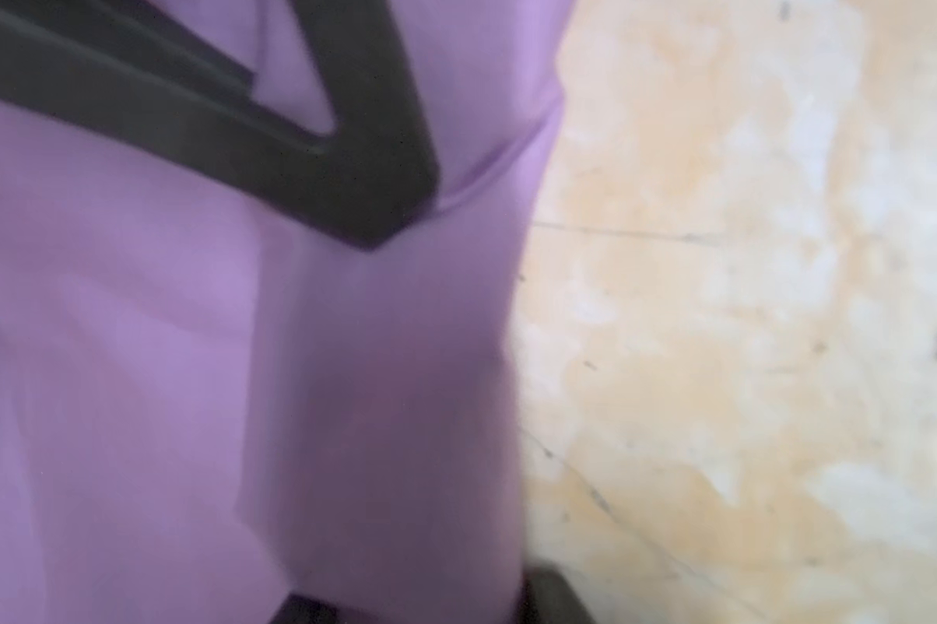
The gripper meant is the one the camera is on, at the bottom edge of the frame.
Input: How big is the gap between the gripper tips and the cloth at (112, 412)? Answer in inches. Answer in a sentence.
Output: The gap from the gripper tips to the cloth at (112, 412) is around 3.2 in.
